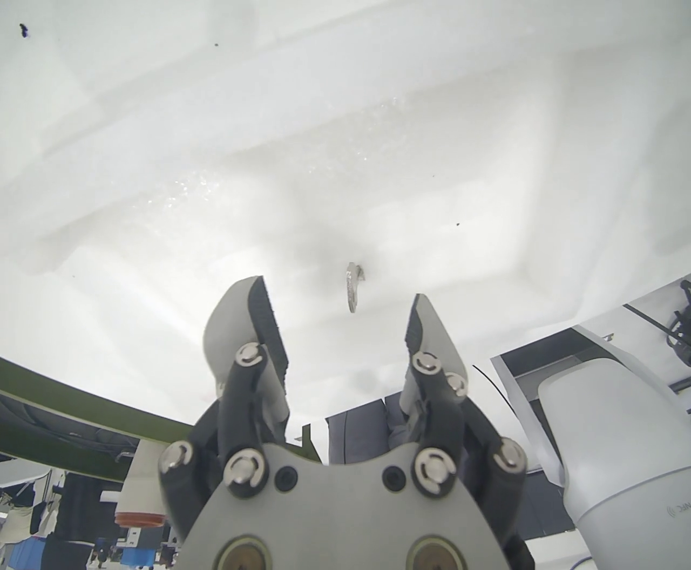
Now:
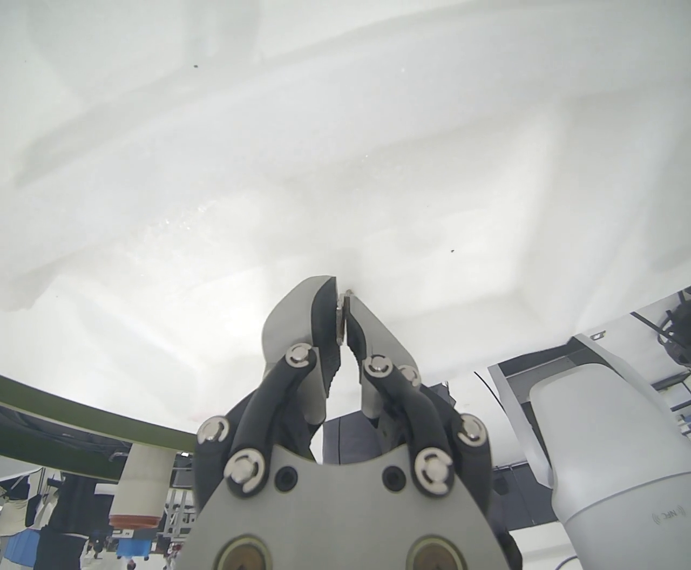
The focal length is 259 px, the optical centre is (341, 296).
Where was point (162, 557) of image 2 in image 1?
[166, 567]
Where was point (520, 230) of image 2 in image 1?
[520, 202]
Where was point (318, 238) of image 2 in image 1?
[326, 210]
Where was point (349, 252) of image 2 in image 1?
[355, 226]
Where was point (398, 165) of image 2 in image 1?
[402, 137]
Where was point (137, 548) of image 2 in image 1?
[142, 558]
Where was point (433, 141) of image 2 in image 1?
[433, 112]
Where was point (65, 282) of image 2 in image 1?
[83, 258]
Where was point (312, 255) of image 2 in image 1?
[320, 229]
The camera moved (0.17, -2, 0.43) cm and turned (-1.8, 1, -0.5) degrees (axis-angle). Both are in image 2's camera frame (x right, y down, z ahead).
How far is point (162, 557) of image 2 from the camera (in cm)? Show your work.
Same point in image 1: (166, 567)
Lens distortion: too large to triangulate
Depth: about 308.6 cm
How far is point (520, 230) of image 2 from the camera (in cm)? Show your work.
Same point in image 1: (520, 202)
Lens distortion: small
Corrected for the turn = (520, 202) rotated by (1.8, -1, 0.5) degrees = (516, 195)
Parallax in y = 195 - 230 = -35 px
Pixels from centre = 195 - 296 = -101 px
Depth = (focal length * move down - pixels from centre * move ahead) / parallax = (259 * (-2) - (-101) * 0.43) / (-35) = (-518 - (-43.43)) / (-35) = -474.57 / (-35) = 13.6 cm
